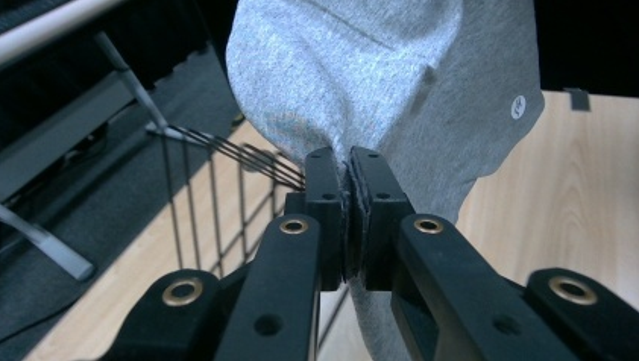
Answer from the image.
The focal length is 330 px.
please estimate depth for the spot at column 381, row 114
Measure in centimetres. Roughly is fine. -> Approximately 15cm.
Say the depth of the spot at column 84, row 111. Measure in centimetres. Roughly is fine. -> Approximately 147cm.
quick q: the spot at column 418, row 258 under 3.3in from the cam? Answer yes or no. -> Yes.
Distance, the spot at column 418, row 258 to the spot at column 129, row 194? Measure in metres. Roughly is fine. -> Approximately 1.73m.
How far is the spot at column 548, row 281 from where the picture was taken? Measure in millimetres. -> Approximately 60mm.
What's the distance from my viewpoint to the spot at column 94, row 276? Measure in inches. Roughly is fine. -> Approximately 49in.
